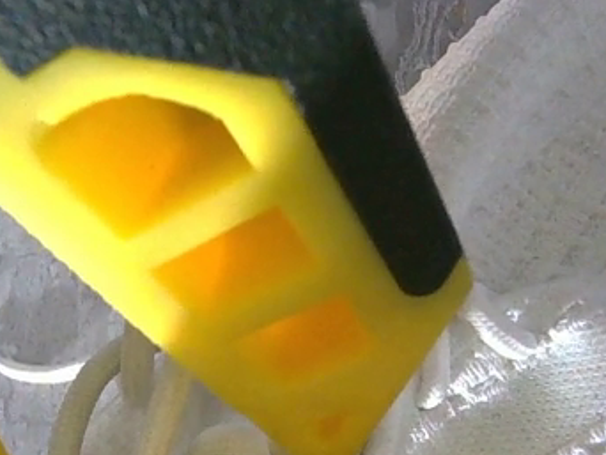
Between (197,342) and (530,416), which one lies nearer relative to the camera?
(197,342)

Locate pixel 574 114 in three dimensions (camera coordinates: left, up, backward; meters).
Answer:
(-0.048, 0.020, -0.123)

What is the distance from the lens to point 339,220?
0.177 feet

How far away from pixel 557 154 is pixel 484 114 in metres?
0.015

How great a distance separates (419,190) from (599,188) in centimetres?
7.6

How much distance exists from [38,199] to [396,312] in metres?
0.033

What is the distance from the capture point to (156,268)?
5.4 centimetres

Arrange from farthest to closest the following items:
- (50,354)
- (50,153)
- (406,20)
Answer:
(50,354) > (406,20) > (50,153)

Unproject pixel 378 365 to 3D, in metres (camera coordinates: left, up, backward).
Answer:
(-0.007, -0.014, -0.068)

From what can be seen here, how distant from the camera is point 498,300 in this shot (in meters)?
0.113

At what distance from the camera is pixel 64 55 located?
0.040 metres

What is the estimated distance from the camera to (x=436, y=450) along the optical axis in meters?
0.114

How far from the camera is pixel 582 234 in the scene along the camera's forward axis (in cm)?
11.6

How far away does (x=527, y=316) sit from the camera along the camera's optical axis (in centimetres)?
11.1

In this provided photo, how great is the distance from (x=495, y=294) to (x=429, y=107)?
0.114ft

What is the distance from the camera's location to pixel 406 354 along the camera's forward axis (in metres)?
0.068

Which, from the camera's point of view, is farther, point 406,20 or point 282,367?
point 406,20

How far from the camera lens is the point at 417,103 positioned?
0.412 ft

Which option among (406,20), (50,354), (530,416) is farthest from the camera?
(50,354)

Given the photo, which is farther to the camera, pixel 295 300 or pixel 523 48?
pixel 523 48

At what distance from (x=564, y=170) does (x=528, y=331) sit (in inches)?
1.22

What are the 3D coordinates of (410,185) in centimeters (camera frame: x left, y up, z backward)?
(-0.8, 0.3, -5.3)
